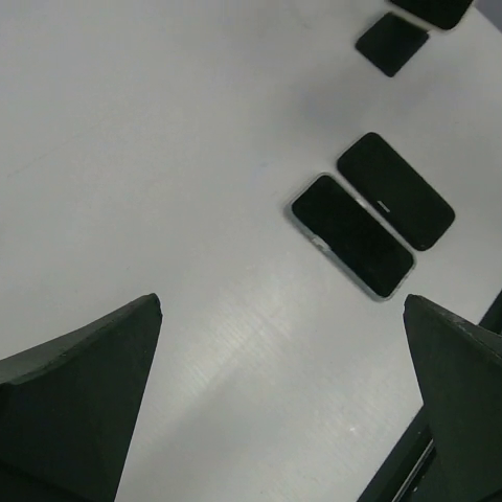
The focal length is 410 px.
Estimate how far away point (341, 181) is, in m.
0.482
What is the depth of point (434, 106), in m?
0.560
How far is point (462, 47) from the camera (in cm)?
61.6
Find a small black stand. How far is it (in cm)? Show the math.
Location: (391, 42)
Edge pixels: (375, 25), (409, 58)
Size in pixels = sqrt((409 - 375)^2 + (58 - 25)^2) = 47 px
True size: about 6.7 cm
Distance from the camera = focal length * true size / size in pixels = 410 * 6.7 / 47 = 58.4 cm
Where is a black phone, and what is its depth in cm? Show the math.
Location: (384, 178)
Edge pixels: (352, 146), (441, 235)
Size in pixels = sqrt((441 - 352)^2 + (235 - 146)^2) = 126 px
True size: about 14.9 cm
Distance from the camera = focal length * true size / size in pixels = 410 * 14.9 / 126 = 48.5 cm
